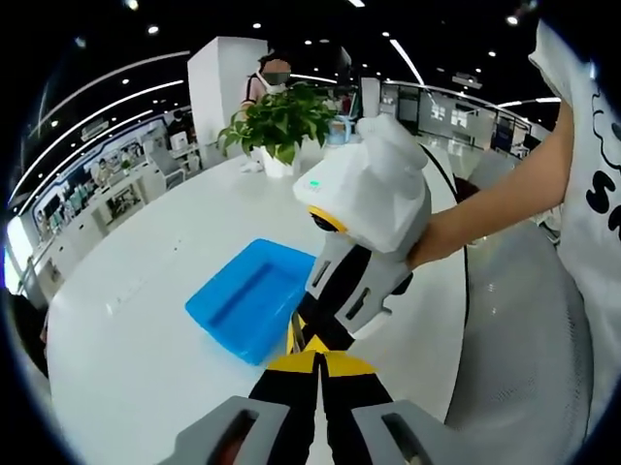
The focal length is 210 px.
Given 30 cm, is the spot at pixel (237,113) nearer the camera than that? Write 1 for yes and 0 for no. 0
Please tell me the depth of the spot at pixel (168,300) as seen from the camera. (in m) 0.298 m
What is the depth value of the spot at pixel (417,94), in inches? 152.0 in
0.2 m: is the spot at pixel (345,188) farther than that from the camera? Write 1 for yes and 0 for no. 0
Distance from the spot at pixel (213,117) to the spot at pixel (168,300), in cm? 300.0 cm
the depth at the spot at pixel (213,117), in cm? 216.8 cm
